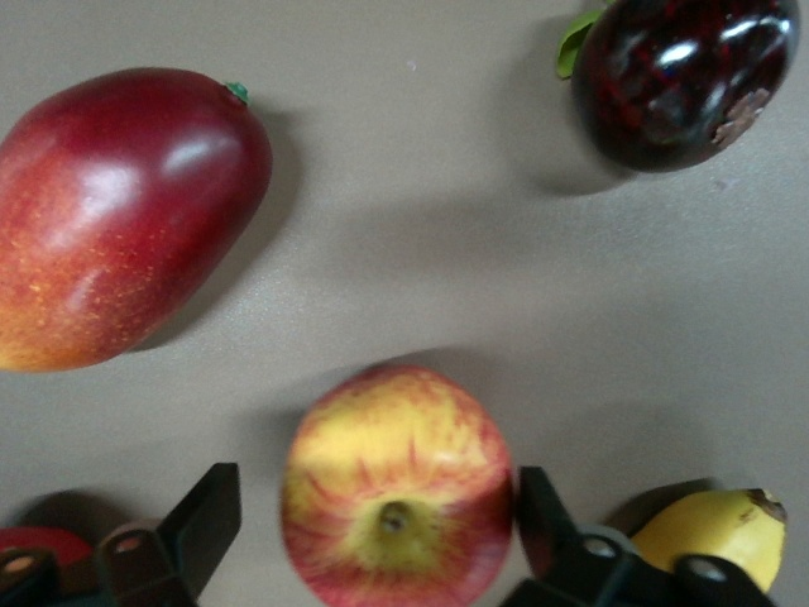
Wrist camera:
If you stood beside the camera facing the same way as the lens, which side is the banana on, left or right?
right
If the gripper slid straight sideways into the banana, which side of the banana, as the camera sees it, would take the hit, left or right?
left
